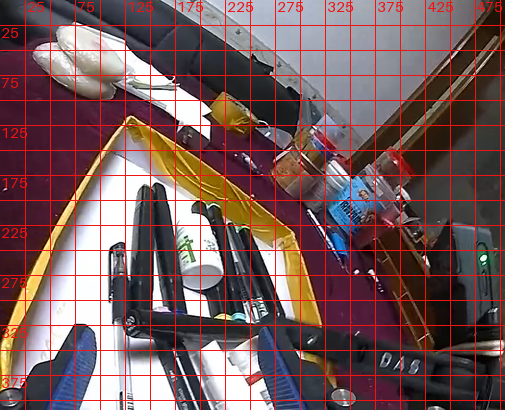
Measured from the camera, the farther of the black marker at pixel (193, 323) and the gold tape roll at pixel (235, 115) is the gold tape roll.
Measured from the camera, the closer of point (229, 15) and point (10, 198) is point (10, 198).
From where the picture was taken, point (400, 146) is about one thousand seven hundred sixty-three millimetres away.
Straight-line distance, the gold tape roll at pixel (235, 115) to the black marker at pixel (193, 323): five hundred fifty-six millimetres.
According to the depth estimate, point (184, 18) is one thousand four hundred twenty-seven millimetres from the camera.
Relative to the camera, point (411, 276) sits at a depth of one thousand two hundred forty-seven millimetres.
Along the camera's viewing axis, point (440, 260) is one hundred ninety-eight millimetres out.
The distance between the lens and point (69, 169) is two hundred forty millimetres.
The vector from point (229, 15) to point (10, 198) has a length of one thousand seven hundred twenty-one millimetres.
